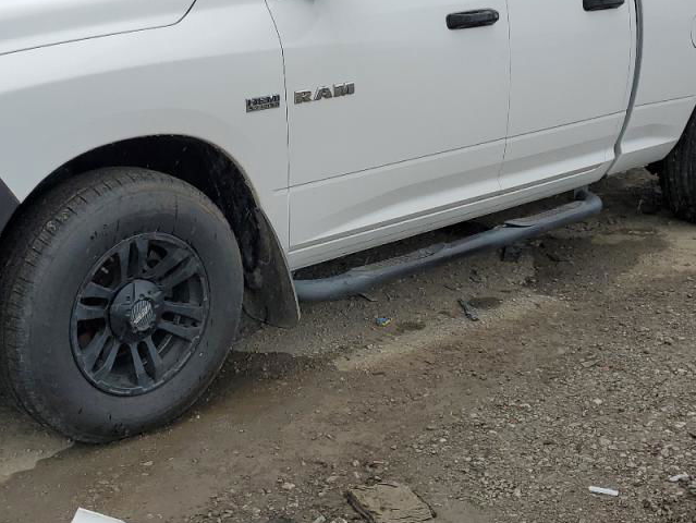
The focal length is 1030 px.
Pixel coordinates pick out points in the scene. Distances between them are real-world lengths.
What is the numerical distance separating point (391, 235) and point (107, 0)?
1.46 metres

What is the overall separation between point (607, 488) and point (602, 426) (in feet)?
1.35

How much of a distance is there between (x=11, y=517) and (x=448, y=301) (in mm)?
2310

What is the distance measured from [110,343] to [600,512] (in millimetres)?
1497

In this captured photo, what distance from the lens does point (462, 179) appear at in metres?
4.13

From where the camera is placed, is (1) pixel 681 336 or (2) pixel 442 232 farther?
(2) pixel 442 232

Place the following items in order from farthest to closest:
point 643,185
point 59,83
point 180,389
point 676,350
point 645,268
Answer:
point 643,185 → point 645,268 → point 676,350 → point 180,389 → point 59,83

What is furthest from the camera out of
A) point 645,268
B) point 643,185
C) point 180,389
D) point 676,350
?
point 643,185

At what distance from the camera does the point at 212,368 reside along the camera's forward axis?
134 inches

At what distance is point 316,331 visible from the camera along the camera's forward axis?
426 centimetres

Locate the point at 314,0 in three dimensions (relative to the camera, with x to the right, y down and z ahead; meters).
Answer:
(-0.11, -0.87, 3.41)

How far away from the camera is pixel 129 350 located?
319 centimetres

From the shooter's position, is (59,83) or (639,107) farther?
(639,107)

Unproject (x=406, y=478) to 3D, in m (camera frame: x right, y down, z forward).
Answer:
(0.17, 0.64, 3.19)

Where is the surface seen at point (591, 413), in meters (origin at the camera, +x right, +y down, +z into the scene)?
(0.82, 0.51, 3.65)

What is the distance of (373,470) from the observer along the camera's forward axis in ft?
10.6

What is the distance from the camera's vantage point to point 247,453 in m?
3.27

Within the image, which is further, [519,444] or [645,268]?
[645,268]

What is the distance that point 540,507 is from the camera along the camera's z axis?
3.06 meters

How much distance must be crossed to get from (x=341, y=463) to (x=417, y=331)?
117 centimetres

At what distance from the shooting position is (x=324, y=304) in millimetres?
4566

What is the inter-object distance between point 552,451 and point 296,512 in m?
0.89

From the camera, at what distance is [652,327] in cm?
443
